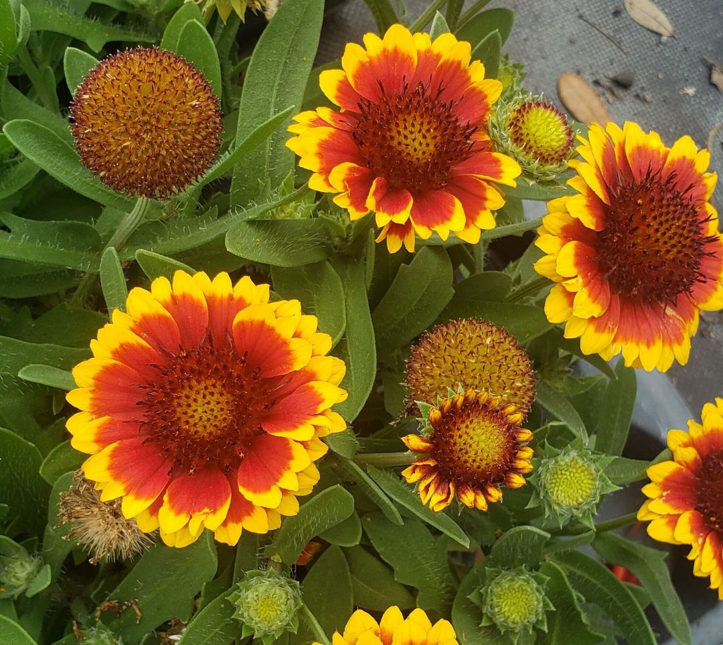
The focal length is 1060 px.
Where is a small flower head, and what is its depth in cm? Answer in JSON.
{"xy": [146, 122], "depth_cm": 25.4}
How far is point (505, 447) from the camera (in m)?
0.26
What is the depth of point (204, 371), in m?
0.25
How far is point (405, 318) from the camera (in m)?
0.33
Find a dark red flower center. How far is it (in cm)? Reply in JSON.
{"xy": [206, 407], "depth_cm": 25.1}
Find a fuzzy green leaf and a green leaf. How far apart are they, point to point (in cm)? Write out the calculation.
Fuzzy green leaf: at (162, 587), depth ≈ 29.5 cm
Green leaf: at (355, 337), depth ≈ 28.9 cm
Gap in the image plane ≈ 8.8 cm
Depth gap = 29.5 − 28.9 = 0.6 cm
Straight-line distance = √(gap in the image plane² + depth gap²) = √(8.8² + 0.6²) = 8.8 cm
